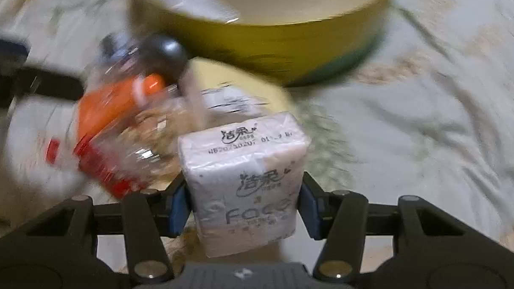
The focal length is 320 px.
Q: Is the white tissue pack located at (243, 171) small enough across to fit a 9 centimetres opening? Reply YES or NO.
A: YES
